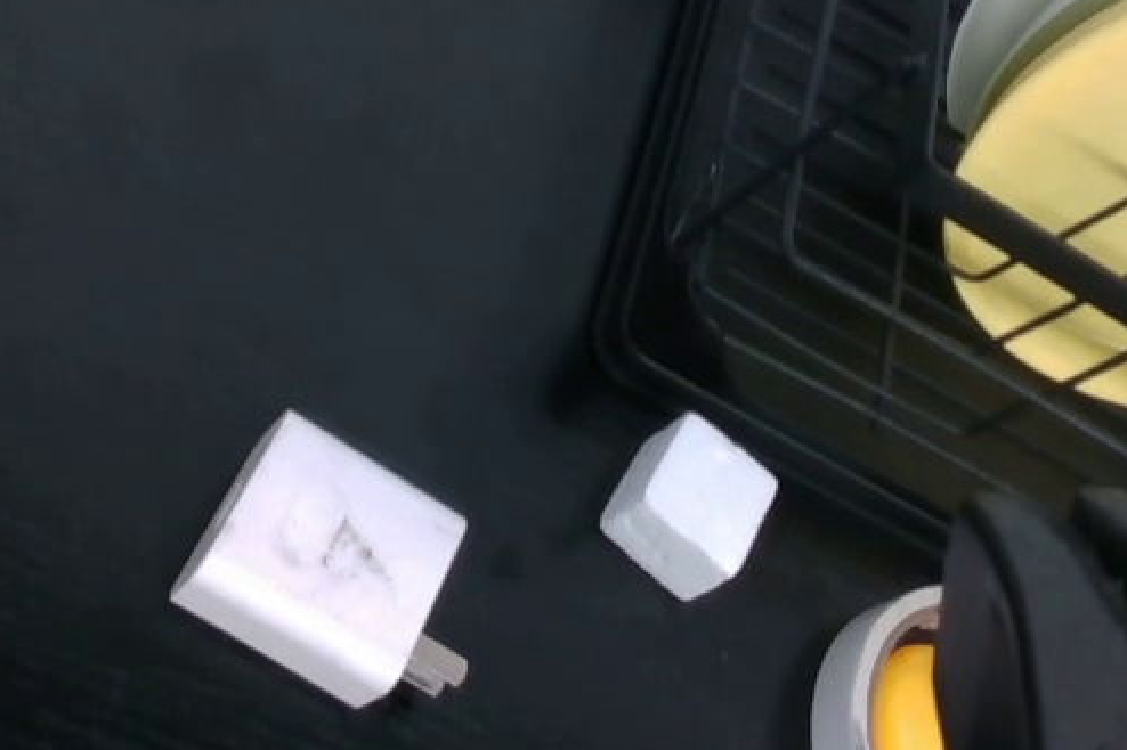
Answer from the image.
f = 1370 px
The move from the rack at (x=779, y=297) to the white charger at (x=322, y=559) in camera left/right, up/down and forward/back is 13cm left, 6cm down and 14cm back.
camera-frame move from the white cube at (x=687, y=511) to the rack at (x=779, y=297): 4cm right, 6cm up and 7cm forward
